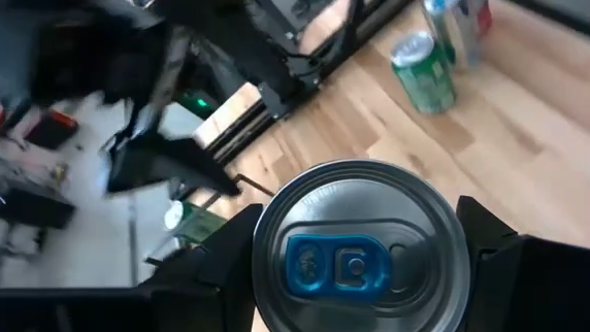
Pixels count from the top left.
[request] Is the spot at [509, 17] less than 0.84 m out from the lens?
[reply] Yes.
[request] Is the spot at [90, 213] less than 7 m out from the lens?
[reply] Yes.
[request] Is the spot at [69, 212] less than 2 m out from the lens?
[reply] No.
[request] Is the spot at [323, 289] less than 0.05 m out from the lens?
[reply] No.
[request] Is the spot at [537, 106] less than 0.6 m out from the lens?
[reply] Yes.
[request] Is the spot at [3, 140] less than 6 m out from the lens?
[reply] Yes.
